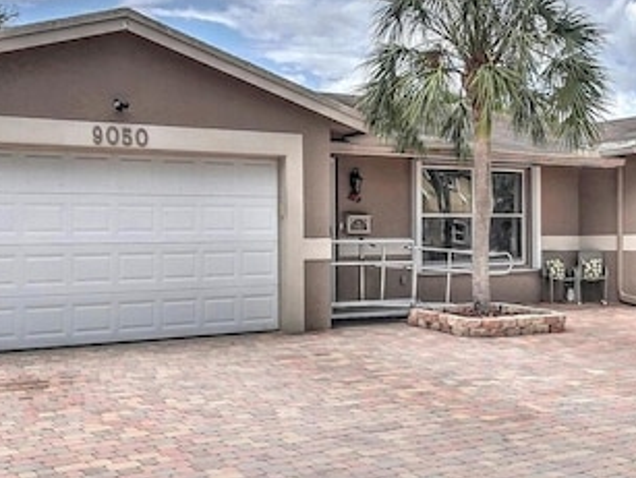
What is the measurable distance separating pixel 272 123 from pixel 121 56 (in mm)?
2146

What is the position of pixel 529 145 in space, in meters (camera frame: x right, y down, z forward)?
(3.85, -1.67, 16.29)

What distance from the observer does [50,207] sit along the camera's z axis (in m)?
11.1

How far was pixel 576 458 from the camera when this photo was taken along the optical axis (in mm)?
5947

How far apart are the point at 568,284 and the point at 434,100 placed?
6494 mm

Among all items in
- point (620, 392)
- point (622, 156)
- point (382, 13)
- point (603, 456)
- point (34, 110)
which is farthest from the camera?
point (622, 156)

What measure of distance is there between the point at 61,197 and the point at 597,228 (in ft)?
34.5

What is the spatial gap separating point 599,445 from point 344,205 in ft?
28.8

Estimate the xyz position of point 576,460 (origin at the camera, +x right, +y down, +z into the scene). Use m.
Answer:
(1.77, 1.51, 5.90)

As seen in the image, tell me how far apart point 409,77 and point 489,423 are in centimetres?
658

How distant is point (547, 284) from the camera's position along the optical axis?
16.8 metres

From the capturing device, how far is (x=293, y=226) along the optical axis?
12.4 m

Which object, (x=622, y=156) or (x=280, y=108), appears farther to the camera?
(x=622, y=156)

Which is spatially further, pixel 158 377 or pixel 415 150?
pixel 415 150

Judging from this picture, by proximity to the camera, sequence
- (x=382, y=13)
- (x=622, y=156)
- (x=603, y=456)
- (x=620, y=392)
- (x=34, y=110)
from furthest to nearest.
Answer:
(x=622, y=156) → (x=382, y=13) → (x=34, y=110) → (x=620, y=392) → (x=603, y=456)

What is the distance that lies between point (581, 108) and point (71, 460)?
8.90 metres

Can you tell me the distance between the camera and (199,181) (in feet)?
39.5

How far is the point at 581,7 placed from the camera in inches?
500

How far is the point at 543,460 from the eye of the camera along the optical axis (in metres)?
5.90

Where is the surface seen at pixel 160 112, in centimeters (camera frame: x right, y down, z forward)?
(-198, -157, 1154)

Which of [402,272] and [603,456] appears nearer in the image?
[603,456]

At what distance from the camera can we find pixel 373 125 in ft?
42.7

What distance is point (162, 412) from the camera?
24.4 ft
